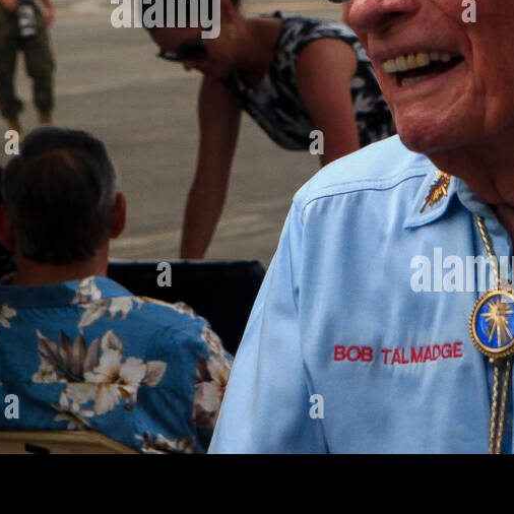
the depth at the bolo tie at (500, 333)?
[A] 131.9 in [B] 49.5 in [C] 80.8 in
[B] 49.5 in

